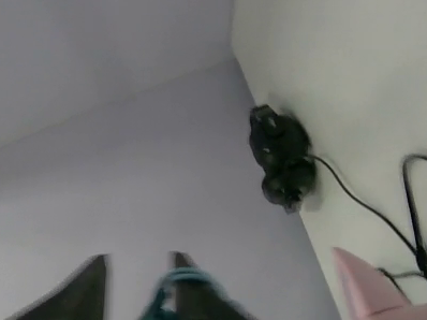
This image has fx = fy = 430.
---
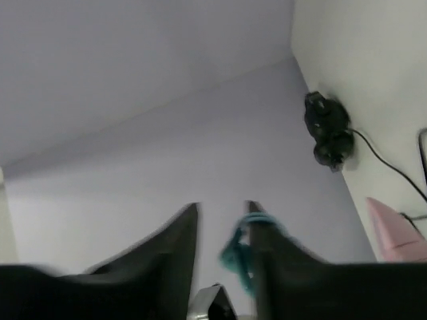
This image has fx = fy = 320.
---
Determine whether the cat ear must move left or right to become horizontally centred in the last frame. left
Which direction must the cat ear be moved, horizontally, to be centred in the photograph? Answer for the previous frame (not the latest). left
